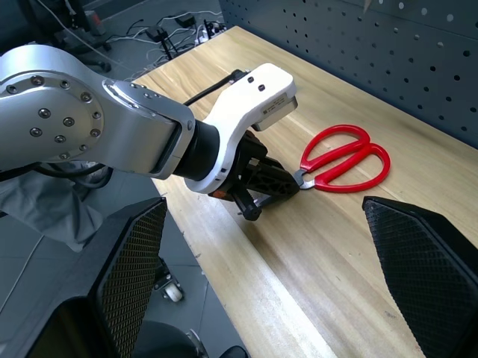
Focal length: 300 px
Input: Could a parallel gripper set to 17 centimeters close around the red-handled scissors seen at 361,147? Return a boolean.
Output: true
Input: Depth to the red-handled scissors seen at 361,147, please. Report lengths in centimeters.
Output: 32.4 centimeters.
